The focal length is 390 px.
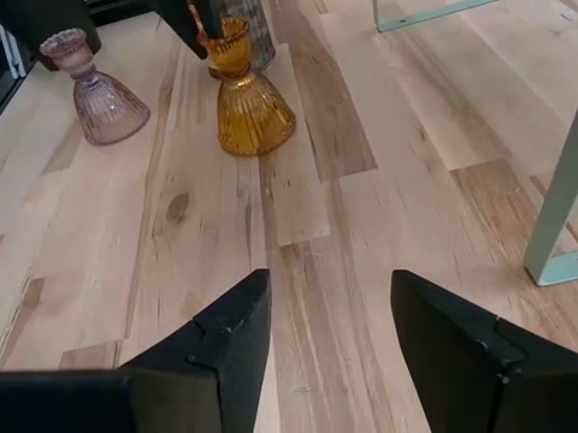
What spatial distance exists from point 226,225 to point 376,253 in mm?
108

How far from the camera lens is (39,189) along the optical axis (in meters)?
0.366

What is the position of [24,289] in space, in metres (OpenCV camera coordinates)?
(-0.191, 0.053, 0.287)

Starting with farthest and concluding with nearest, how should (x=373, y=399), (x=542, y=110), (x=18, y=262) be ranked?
(x=18, y=262) → (x=542, y=110) → (x=373, y=399)

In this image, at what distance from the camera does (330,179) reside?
0.944ft

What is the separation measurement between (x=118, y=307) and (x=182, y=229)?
0.068 m

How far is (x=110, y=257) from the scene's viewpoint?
28.8 cm

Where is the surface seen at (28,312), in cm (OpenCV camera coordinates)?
(-17.9, 6.6, 27.2)

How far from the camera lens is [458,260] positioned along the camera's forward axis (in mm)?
222

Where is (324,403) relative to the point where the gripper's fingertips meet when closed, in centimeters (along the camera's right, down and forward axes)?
(0.3, 7.3, 8.2)

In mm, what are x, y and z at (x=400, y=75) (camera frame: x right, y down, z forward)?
(102, -129, 354)

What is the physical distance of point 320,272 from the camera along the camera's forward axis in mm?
239

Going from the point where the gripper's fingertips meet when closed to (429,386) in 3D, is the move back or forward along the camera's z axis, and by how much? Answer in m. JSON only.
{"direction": "back", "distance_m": 0.027}

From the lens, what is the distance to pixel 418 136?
296mm

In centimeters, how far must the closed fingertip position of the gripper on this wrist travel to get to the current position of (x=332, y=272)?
13.0

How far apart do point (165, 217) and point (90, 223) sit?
2.63 inches

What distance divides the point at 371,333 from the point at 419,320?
12.8 centimetres

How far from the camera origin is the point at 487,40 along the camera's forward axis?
0.357 metres

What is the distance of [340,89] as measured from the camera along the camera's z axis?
360 millimetres

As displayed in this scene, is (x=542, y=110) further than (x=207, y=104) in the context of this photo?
No

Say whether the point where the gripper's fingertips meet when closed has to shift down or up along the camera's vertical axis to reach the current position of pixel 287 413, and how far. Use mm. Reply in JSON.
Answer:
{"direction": "down", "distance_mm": 78}

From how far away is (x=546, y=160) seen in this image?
0.253 meters

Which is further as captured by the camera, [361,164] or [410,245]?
[361,164]

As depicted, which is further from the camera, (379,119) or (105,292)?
(379,119)

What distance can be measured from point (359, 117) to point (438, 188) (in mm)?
102

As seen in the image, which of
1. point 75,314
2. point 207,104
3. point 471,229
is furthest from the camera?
point 207,104

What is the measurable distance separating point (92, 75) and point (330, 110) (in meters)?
0.222
